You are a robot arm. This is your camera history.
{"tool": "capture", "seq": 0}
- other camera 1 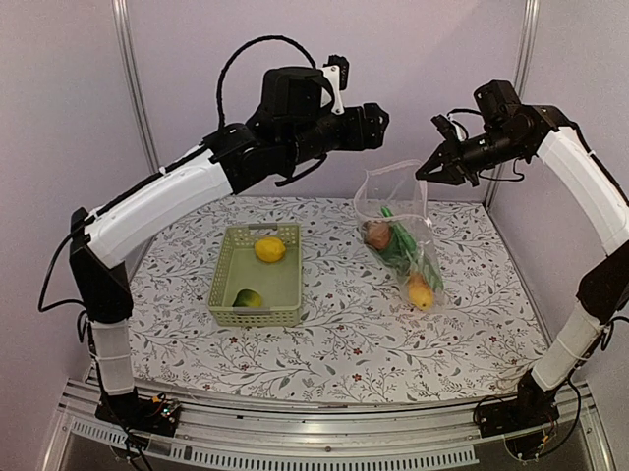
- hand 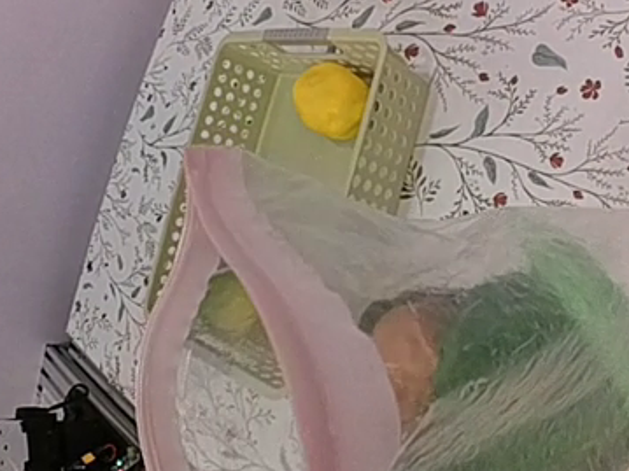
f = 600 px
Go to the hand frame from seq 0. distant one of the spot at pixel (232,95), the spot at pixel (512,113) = the spot at pixel (232,95)
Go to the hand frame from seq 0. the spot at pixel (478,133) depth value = 46.0 cm
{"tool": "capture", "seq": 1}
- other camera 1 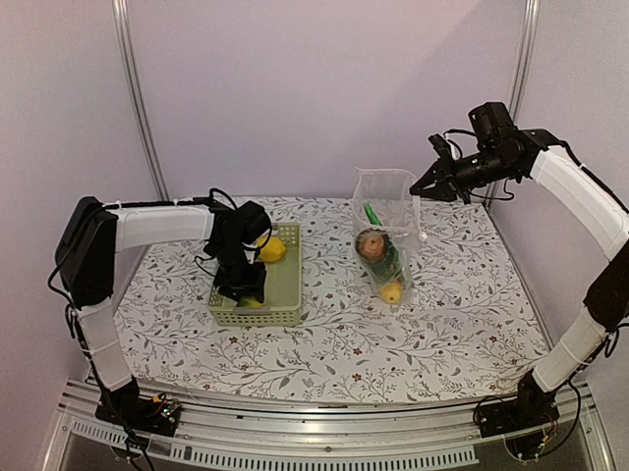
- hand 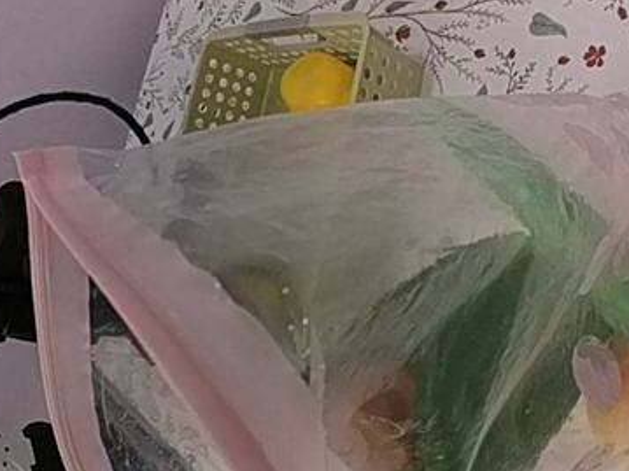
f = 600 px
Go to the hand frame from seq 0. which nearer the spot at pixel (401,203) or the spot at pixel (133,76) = the spot at pixel (401,203)
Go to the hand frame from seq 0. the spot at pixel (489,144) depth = 45.2 cm
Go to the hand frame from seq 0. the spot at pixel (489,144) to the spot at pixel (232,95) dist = 26.5 cm
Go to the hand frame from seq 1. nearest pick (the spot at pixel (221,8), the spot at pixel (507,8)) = the spot at pixel (507,8)
